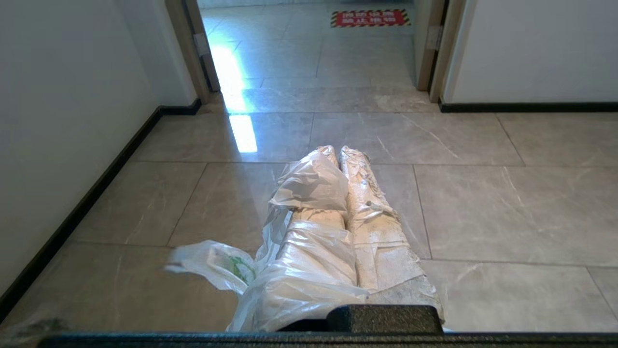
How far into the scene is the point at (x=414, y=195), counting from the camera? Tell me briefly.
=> Seen from the camera, the point at (x=414, y=195) lies at a depth of 1050 millimetres.
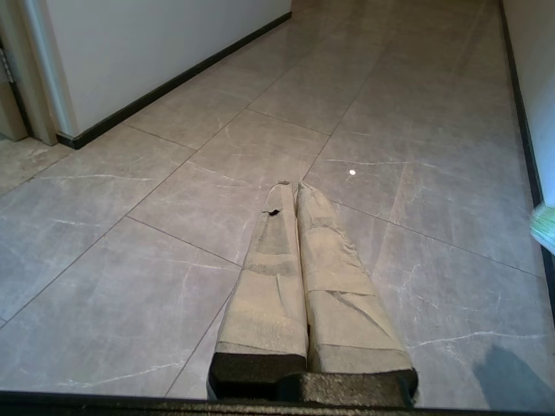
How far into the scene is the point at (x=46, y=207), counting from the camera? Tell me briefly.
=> Seen from the camera, the point at (x=46, y=207) lies at a depth of 1074 millimetres.
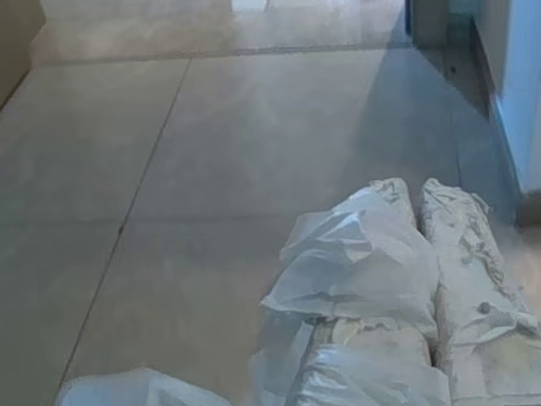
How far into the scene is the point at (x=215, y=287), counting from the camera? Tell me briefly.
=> Seen from the camera, the point at (x=215, y=287) lies at a depth of 1132 millimetres.
